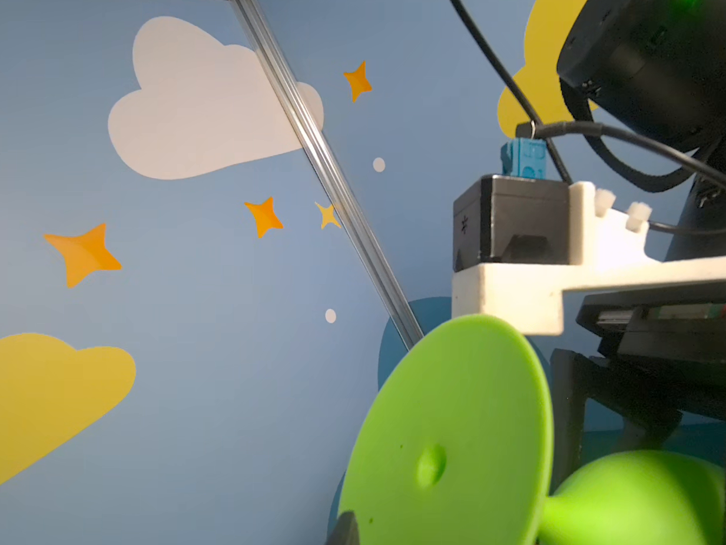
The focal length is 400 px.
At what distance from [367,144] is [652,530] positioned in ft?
2.36

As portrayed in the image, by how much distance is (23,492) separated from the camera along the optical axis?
0.40 metres

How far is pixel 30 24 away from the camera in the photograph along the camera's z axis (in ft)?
1.70

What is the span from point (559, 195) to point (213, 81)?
0.68m

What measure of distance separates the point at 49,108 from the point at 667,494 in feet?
2.08

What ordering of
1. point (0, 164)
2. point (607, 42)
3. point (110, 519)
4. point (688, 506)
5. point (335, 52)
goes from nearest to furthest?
point (688, 506)
point (607, 42)
point (110, 519)
point (0, 164)
point (335, 52)

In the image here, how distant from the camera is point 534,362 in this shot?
7.7cm

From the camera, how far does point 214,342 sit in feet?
1.84

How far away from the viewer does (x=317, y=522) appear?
0.59 m

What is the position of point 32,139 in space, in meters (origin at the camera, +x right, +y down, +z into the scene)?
(-0.346, -0.130, 0.484)

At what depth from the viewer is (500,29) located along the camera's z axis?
1.875 ft

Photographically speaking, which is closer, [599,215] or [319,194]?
[599,215]

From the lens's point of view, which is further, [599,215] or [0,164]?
[0,164]

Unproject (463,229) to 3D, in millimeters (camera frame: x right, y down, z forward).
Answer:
(34, -13, 130)

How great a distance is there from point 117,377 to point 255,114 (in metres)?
0.44

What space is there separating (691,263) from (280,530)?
59.3 cm

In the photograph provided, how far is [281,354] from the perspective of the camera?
2.062 feet

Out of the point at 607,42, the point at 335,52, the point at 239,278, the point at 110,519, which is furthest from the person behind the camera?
the point at 335,52

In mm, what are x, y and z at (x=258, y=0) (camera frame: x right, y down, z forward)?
(-176, -441, 760)

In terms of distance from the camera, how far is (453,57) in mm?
620

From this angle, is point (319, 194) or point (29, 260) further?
point (319, 194)

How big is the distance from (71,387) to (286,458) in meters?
0.28

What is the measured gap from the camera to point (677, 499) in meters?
0.10
